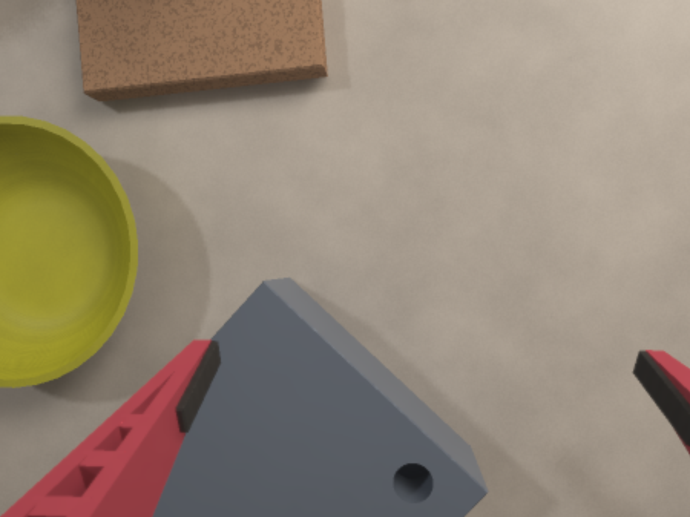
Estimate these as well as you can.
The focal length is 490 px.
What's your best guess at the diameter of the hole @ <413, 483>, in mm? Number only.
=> 13
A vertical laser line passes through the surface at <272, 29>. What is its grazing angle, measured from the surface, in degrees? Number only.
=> 90
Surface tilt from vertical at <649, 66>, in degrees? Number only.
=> 90
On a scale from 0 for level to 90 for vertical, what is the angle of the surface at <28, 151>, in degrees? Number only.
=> 45
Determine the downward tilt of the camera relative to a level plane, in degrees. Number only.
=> 84
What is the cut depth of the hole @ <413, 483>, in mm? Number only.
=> 18
